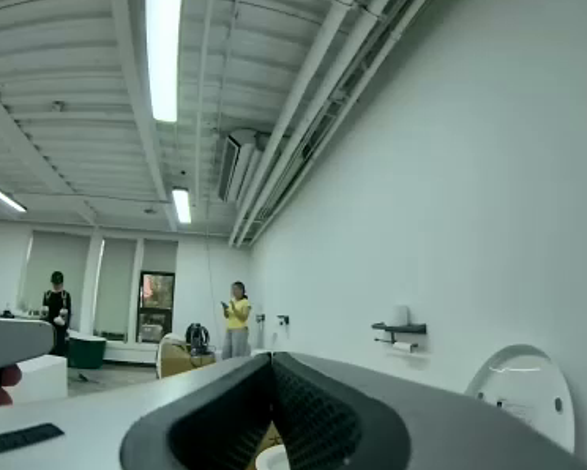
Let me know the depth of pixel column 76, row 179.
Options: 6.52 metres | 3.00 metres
3.00 metres
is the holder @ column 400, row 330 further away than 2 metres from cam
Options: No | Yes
No
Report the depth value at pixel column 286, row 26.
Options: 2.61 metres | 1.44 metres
1.44 metres
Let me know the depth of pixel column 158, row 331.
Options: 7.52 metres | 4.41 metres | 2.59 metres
4.41 metres
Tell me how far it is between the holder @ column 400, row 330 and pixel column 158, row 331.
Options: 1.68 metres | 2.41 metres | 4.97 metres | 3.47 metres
4.97 metres
